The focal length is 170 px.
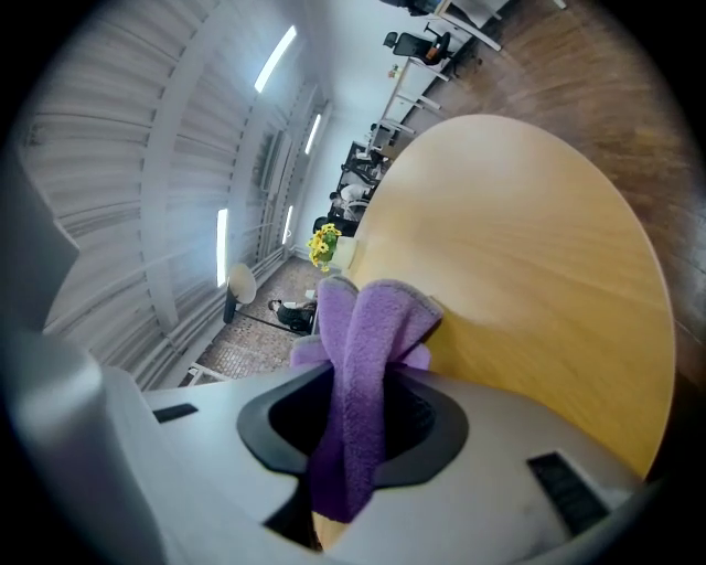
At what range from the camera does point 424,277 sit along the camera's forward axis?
16.2 cm

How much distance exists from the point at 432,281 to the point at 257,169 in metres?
4.242

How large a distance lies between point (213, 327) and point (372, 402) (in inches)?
142.21

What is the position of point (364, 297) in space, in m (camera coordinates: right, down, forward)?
(0.006, 0.011, 0.095)

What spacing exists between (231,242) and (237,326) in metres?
1.707

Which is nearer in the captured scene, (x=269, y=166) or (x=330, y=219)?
(x=330, y=219)

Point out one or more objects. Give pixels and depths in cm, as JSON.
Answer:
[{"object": "cloth", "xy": [371, 341], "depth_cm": 8.4}]

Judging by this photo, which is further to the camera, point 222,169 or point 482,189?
point 222,169

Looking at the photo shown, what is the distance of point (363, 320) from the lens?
0.291ft

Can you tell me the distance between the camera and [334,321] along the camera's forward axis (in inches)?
3.90

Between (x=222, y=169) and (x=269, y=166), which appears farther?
(x=269, y=166)

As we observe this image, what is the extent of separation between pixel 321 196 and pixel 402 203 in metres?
4.961

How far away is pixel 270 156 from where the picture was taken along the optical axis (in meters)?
3.012

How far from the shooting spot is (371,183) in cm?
283.4

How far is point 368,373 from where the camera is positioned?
0.255ft

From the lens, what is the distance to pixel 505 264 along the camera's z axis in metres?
0.079

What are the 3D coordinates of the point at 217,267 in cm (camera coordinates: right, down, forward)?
(-205.2, -16.6, 211.9)

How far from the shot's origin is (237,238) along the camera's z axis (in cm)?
315.2
